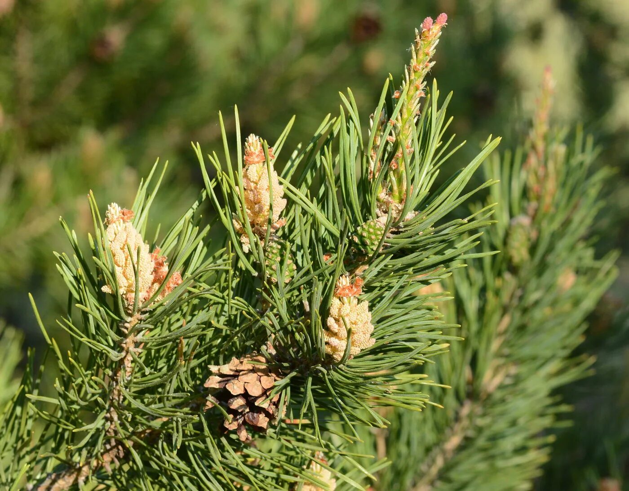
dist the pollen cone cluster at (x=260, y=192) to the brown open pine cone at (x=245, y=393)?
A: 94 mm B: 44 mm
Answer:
A
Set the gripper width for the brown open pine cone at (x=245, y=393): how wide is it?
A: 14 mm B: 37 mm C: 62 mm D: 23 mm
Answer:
B
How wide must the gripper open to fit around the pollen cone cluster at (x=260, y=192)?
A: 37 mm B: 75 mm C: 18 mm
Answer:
C
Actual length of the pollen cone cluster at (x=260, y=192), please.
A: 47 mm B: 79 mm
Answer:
A
